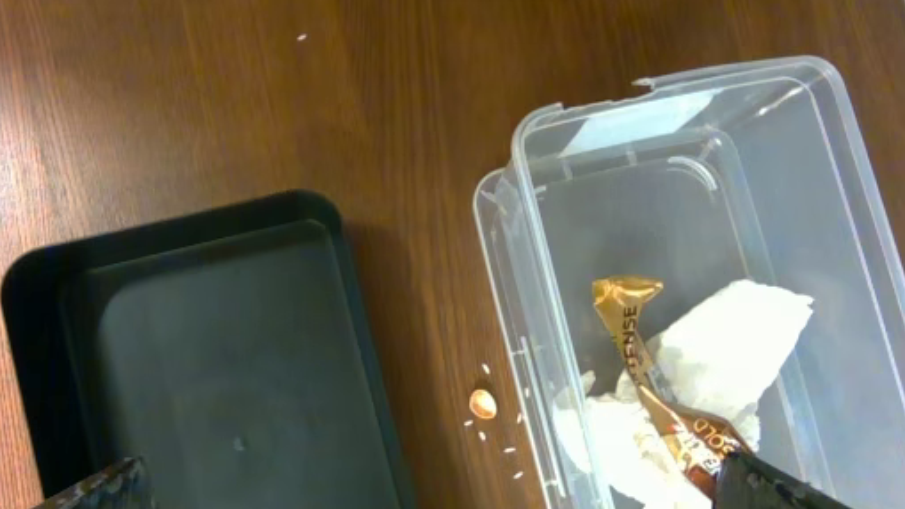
To approach the black tray located at (187, 326), should a gripper at the image's centre head left or right in the picture?
left
If this photo were printed on thin paper and viewed from the back against a light, which side would the black tray located at (187, 326) be on, right or left?
right
Panning which way, left or right, would bring the gold wrapper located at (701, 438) through the centre of the view before it exits?
right
